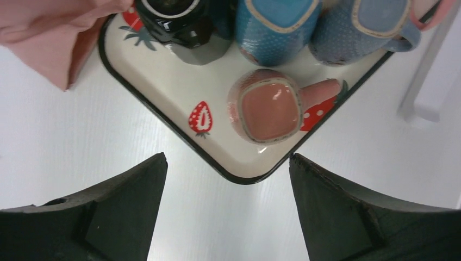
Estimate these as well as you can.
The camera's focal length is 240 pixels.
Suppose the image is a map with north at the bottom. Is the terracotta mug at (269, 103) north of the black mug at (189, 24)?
yes
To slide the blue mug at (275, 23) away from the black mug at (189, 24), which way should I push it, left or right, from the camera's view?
right
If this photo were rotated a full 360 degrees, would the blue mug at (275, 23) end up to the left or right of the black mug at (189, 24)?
right
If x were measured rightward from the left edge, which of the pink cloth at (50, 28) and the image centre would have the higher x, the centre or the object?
the centre
